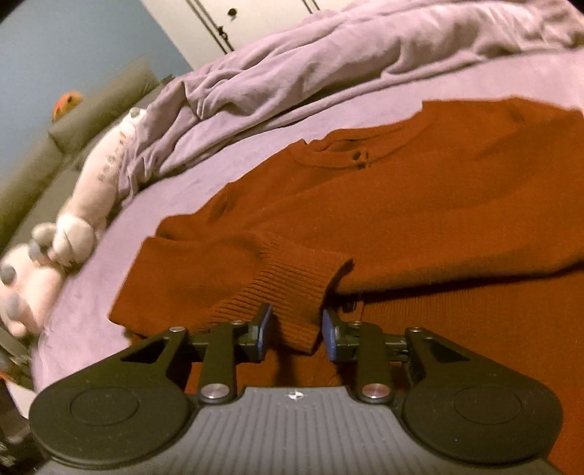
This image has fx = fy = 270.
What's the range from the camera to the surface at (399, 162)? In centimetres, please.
roughly 22.2 centimetres
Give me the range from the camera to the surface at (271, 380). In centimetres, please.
roughly 15.7 centimetres
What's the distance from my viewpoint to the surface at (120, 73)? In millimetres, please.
roughly 1225 millimetres
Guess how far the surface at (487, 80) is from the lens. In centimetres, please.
roughly 25.5 centimetres
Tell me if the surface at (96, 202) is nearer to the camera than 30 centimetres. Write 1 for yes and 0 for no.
0
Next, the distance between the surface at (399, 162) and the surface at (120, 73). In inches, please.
roughly 75.4 inches
